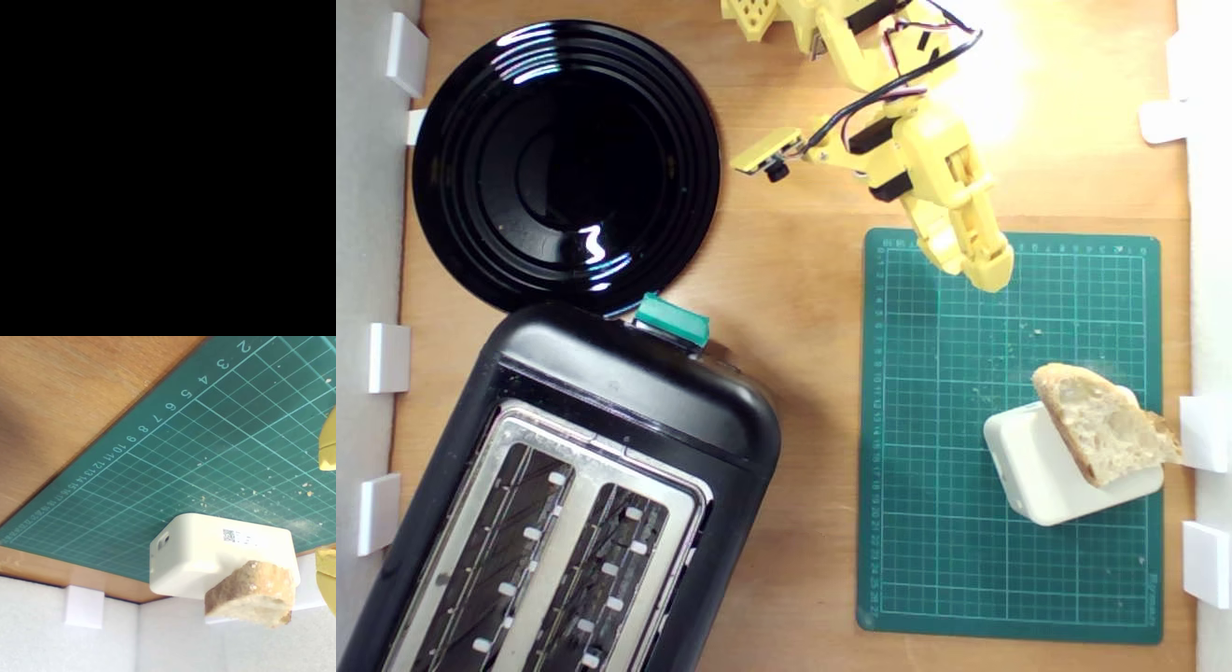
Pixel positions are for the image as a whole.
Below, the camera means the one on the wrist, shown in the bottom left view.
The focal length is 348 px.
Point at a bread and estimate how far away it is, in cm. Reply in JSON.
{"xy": [252, 594], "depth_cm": 30.6}
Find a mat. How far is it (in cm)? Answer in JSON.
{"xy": [170, 453], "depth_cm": 26.9}
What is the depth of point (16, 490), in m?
0.336
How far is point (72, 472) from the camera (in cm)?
29.9
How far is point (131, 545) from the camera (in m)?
0.438
